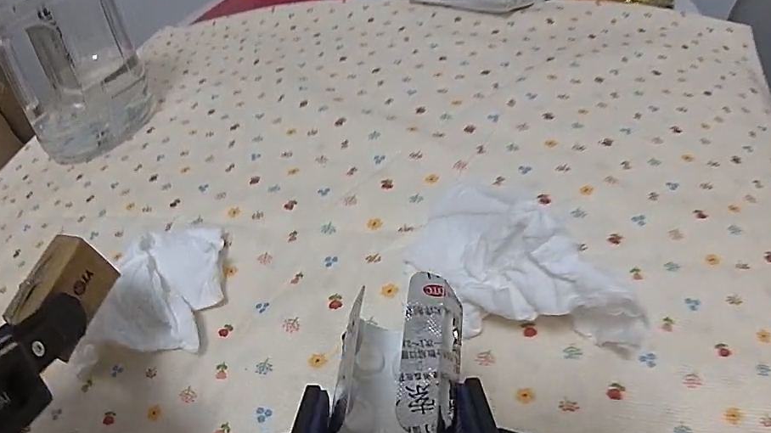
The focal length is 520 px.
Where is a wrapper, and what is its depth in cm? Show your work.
Pixel: (402, 391)
Edges: (341, 362), (460, 374)
Apparent span = √((460 − 341)² + (374 − 362)²) = 120 px
Real span ≈ 3.1 cm
Depth = focal length × real span / apparent span = 520 × 3.1 / 120 = 13.4 cm
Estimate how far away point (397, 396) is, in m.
0.128
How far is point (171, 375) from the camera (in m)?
0.227
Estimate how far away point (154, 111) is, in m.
0.434
